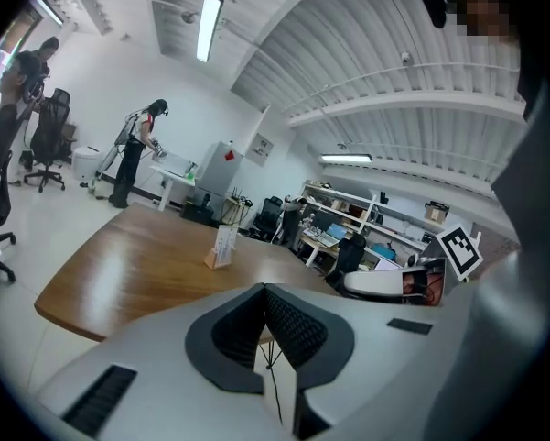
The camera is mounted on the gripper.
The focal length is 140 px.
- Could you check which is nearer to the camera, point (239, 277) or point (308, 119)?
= point (239, 277)
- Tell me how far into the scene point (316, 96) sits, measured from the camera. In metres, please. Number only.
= 1.79
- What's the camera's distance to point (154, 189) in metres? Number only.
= 2.06
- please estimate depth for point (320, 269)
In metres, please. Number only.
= 2.72
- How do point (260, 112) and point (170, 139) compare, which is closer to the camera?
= point (170, 139)
